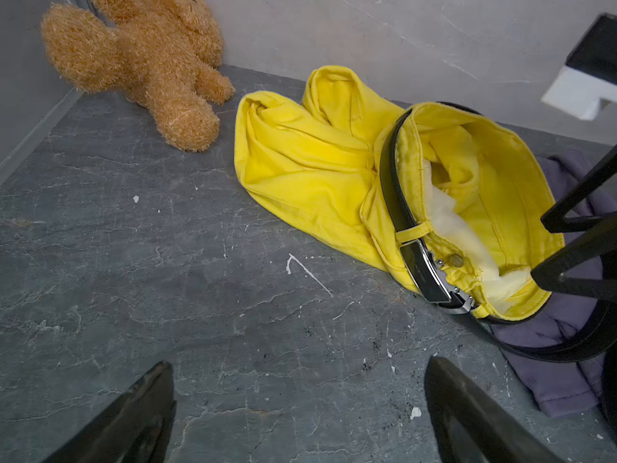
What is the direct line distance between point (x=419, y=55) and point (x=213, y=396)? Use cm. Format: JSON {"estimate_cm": 59.5}
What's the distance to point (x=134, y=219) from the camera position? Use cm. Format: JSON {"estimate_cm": 33.0}
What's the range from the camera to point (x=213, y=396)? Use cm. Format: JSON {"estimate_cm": 25.4}
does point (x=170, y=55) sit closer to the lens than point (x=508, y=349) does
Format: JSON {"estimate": false}
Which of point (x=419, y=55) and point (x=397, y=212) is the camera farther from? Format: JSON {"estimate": "point (x=419, y=55)"}
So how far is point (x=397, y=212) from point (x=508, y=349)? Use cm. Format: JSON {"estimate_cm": 18.3}
